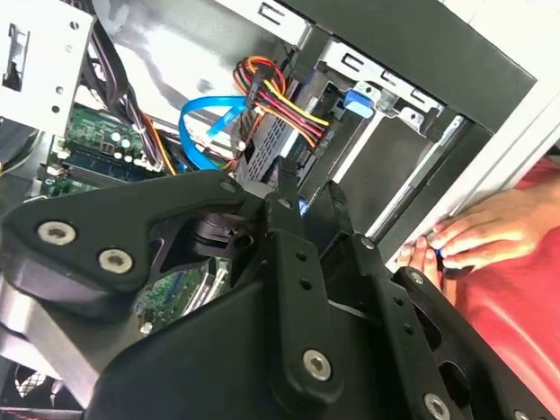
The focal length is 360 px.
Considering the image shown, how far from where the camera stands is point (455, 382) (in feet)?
0.315

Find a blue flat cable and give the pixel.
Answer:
(203, 102)

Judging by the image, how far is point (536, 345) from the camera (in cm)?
58.1

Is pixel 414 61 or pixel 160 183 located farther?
pixel 414 61

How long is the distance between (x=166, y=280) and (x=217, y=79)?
251 mm

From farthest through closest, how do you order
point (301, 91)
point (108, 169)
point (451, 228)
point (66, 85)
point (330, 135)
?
point (451, 228)
point (108, 169)
point (301, 91)
point (330, 135)
point (66, 85)

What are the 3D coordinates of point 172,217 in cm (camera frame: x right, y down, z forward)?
(-2.8, 0.2, 9.2)

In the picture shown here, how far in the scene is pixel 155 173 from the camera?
0.348 metres

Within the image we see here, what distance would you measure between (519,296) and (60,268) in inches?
28.54

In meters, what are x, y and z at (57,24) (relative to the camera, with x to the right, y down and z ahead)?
(-0.096, -0.080, 0.151)

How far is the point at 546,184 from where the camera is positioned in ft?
1.662

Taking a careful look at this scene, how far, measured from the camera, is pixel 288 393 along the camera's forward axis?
61mm

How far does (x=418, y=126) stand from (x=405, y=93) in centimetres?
3.3

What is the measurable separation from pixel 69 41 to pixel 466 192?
1.574ft

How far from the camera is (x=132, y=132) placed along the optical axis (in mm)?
327

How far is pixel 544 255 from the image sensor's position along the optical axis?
1.899 feet

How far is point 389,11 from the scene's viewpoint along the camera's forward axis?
164mm
